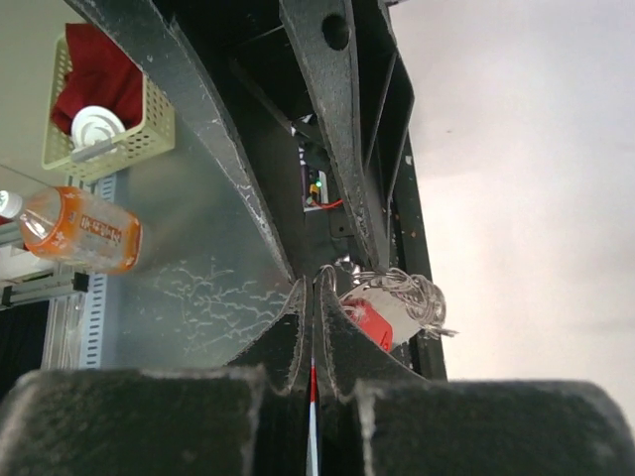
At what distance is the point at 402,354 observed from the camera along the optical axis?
48.9cm

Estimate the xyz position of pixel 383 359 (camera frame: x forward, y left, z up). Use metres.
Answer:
(0.081, -0.013, -0.023)

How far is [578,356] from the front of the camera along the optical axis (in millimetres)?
427

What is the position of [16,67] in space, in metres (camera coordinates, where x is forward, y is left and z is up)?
(1.043, 0.741, 0.419)

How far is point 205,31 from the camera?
0.139 meters

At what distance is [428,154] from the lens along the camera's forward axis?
1.800 feet

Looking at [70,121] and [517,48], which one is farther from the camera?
[70,121]

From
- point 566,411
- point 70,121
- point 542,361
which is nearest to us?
point 566,411

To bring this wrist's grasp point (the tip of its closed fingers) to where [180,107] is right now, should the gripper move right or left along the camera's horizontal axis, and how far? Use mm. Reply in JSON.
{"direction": "left", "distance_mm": 43}

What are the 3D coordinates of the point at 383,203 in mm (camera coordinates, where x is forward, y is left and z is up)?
(155, -24, 12)

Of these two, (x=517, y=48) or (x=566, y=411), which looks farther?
(x=517, y=48)

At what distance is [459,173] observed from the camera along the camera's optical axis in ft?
1.726

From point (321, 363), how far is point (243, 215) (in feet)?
1.809

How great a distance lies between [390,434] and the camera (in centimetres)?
3.1

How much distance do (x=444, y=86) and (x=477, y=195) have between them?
0.532 ft

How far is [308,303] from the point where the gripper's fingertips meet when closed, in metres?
0.033

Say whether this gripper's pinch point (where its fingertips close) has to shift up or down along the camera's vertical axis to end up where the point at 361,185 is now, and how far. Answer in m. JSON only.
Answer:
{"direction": "up", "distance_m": 0.034}

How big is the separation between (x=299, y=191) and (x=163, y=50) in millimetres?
71

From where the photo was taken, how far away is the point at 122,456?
2.9cm

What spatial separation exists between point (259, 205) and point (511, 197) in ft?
1.408

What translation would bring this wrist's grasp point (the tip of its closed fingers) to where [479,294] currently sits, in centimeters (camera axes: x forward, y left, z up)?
(33.0, -18.4, -4.6)

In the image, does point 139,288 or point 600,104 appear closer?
point 600,104

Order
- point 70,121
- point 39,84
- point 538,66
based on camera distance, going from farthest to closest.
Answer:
point 39,84 > point 70,121 > point 538,66

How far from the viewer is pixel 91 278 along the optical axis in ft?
2.270

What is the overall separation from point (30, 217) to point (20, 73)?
0.761 meters

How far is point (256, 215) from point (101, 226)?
0.524m

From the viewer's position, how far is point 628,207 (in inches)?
17.64
